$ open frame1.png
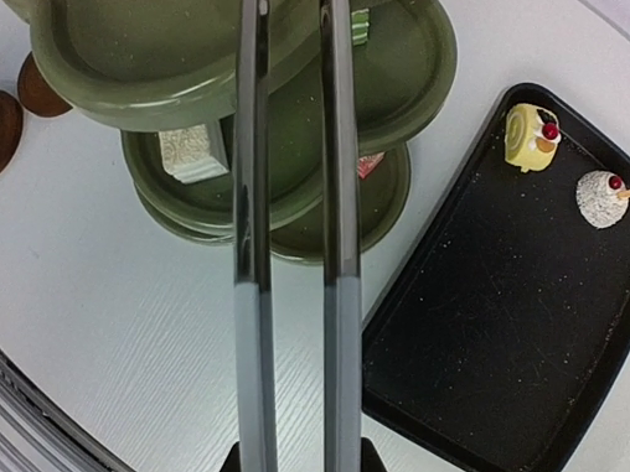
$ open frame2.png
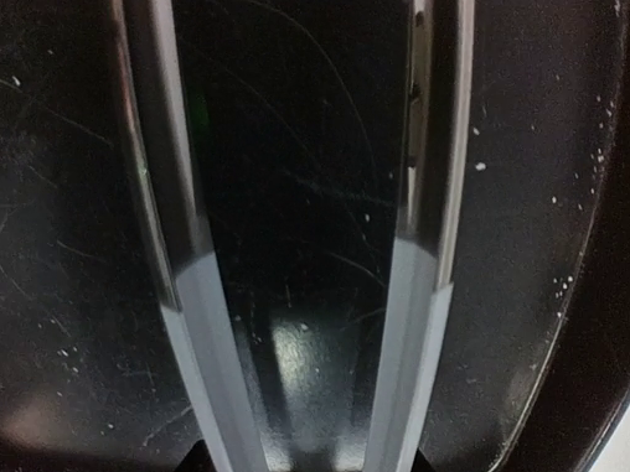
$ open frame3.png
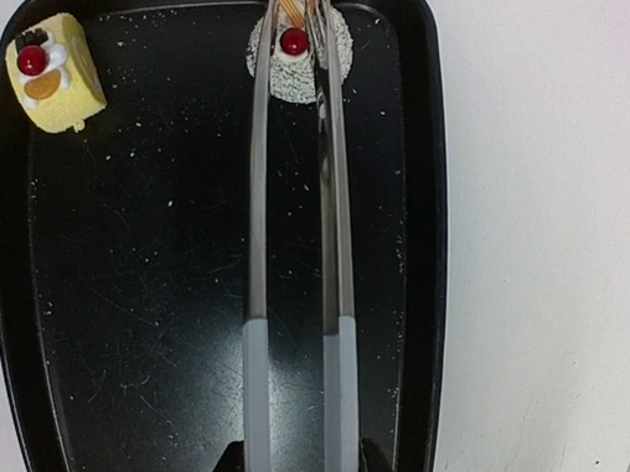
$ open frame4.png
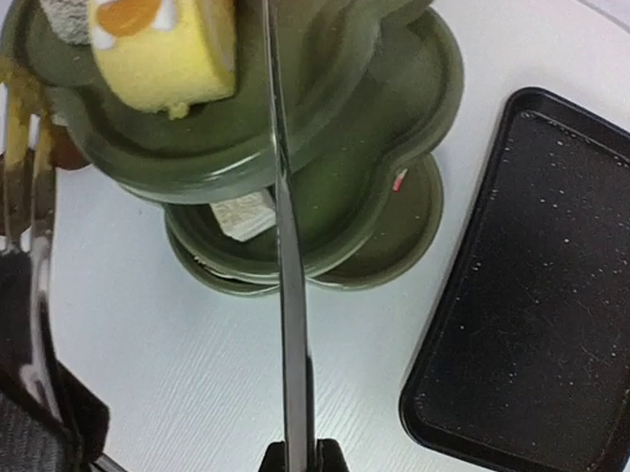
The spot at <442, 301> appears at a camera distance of 33.5 cm.
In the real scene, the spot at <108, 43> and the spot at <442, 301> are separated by 30.5 cm, point to point.
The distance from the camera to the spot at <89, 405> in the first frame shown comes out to 34.7 cm.
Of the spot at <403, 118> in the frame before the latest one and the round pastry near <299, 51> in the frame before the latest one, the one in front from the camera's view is the round pastry near <299, 51> in the frame before the latest one.
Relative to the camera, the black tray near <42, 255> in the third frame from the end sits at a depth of 8.7 cm.
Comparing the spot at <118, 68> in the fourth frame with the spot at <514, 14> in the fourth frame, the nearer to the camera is the spot at <118, 68> in the fourth frame.
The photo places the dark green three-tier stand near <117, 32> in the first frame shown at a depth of 13.0 cm.
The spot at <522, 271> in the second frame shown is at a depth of 9.6 cm.
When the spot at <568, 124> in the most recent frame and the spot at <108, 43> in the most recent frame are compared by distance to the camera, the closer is the spot at <108, 43> in the most recent frame.
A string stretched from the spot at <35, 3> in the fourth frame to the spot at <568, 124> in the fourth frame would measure 44.3 cm.
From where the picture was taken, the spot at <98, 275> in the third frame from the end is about 9.0 cm away.
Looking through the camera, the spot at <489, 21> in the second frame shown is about 7.5 cm away.
